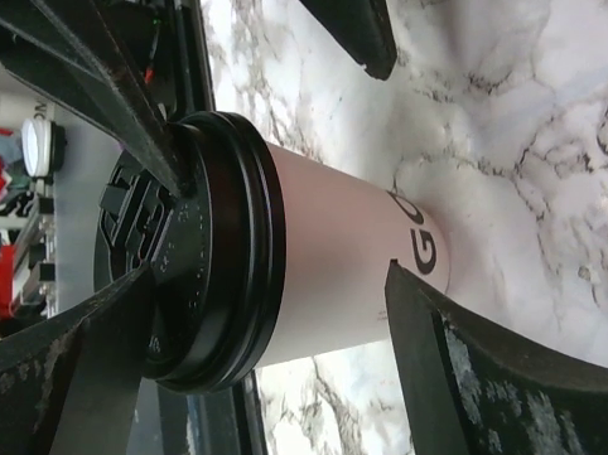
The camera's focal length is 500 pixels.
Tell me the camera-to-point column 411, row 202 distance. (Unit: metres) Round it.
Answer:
0.23 m
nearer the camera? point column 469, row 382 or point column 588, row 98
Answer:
point column 469, row 382
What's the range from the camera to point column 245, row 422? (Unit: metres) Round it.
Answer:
0.35 m
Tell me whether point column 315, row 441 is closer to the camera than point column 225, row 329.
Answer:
nope
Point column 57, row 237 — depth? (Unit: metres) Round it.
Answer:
0.79 m
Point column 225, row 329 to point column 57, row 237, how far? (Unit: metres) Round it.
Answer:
0.76 m
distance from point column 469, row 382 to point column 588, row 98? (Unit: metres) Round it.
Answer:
0.13 m
